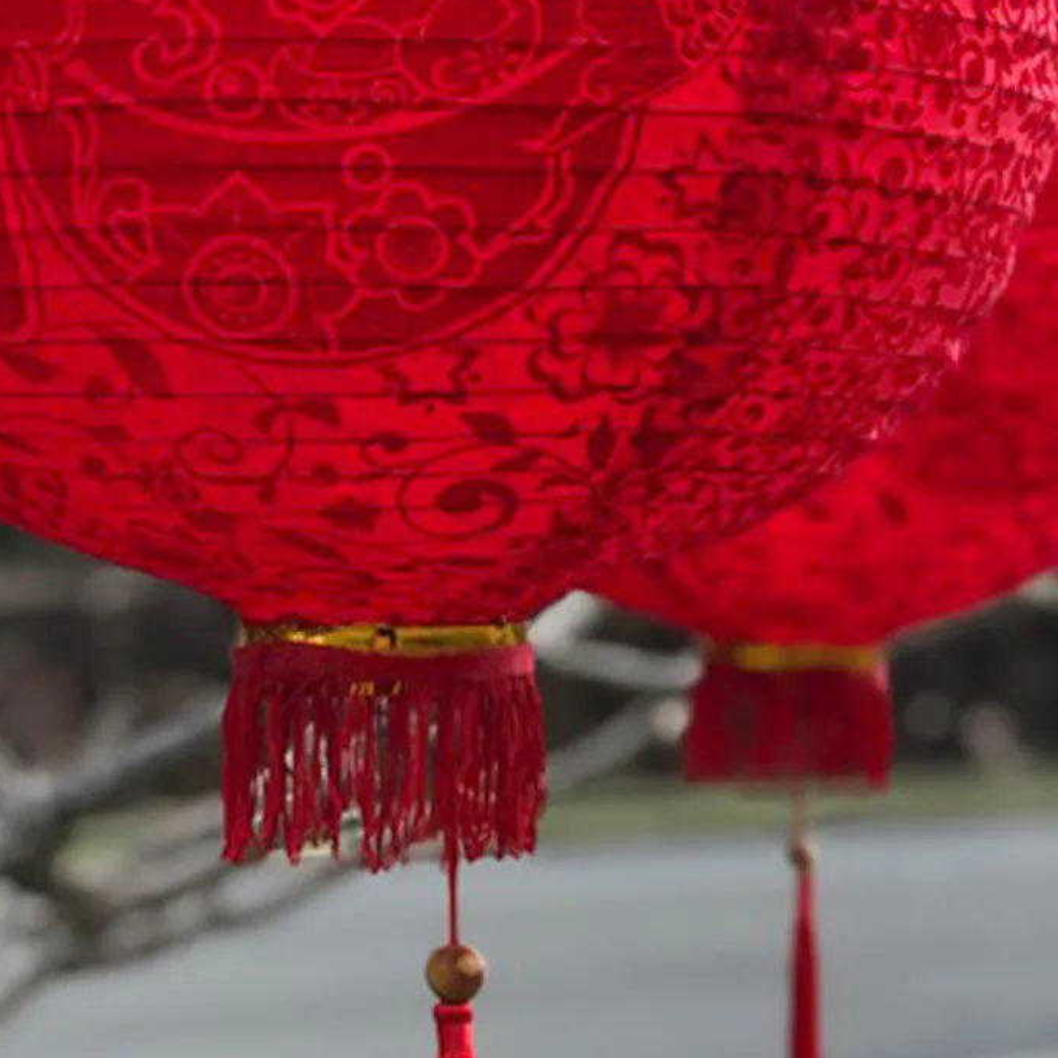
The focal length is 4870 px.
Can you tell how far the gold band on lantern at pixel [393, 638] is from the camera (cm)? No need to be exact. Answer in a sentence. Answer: The depth at the gold band on lantern at pixel [393, 638] is 126 cm.
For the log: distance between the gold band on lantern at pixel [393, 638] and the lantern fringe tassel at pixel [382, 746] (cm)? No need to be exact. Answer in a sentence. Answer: A string stretched from the gold band on lantern at pixel [393, 638] to the lantern fringe tassel at pixel [382, 746] would measure 3 cm.
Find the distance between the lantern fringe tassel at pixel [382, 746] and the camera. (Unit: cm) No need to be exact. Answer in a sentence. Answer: The lantern fringe tassel at pixel [382, 746] sits 127 cm from the camera.
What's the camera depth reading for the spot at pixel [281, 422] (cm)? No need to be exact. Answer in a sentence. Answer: The depth at the spot at pixel [281, 422] is 118 cm.
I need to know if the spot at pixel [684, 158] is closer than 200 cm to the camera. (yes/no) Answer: yes
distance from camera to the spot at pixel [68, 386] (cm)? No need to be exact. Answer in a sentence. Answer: The estimated depth of the spot at pixel [68, 386] from the camera is 119 cm.
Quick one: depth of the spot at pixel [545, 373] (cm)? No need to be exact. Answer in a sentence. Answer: The spot at pixel [545, 373] is at a depth of 118 cm.
